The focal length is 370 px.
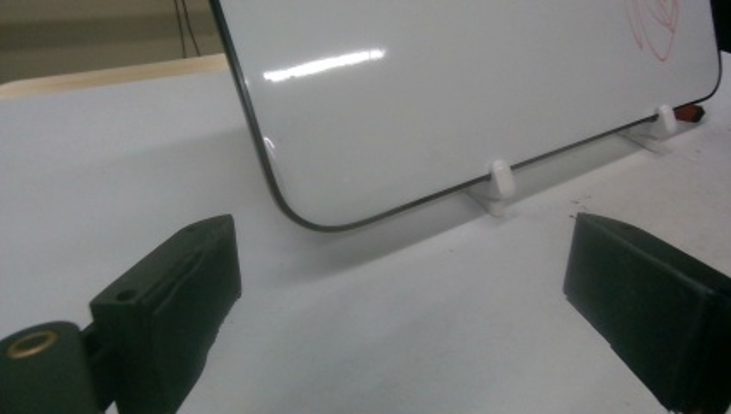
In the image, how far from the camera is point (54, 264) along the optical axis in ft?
0.64

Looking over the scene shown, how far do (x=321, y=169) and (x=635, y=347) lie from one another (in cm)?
13.5

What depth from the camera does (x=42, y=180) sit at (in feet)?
0.79

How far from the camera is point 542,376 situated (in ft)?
0.53

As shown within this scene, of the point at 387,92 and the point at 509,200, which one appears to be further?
the point at 509,200

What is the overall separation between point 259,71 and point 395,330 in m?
0.13

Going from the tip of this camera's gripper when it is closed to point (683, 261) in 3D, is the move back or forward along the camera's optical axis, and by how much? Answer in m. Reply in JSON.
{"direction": "back", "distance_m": 0.044}

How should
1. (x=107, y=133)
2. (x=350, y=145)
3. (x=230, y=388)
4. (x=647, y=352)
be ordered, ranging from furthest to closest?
(x=107, y=133) > (x=350, y=145) > (x=230, y=388) > (x=647, y=352)

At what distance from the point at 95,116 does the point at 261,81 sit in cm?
21.3

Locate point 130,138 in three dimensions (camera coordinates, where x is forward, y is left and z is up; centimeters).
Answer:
(27.7, 17.5, 5.0)

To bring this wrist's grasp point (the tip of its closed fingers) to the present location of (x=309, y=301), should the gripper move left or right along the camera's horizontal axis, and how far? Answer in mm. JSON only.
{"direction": "left", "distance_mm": 37}

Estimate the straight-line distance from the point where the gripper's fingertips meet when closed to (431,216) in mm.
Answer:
120

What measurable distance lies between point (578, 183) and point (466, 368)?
17.1cm

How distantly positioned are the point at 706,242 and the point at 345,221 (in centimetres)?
22.4

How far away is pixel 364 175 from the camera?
7.34 inches

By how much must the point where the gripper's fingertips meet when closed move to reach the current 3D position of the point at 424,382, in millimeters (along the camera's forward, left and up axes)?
(43, -15, -67)

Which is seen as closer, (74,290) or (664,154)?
(74,290)

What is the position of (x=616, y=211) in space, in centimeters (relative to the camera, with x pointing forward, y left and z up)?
(24.4, -16.6, -0.3)

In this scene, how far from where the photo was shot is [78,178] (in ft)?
0.80

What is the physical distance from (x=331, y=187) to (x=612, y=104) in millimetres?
225

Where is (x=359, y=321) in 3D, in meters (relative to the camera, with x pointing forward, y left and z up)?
(0.175, 0.002, -0.054)

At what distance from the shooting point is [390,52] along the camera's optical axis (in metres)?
0.19

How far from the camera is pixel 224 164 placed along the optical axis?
259 mm

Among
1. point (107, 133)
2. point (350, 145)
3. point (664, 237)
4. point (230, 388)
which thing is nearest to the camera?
point (230, 388)

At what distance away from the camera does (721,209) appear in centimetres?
25.3

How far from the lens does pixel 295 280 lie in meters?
0.19

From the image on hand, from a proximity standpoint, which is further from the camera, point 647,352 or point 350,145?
point 350,145
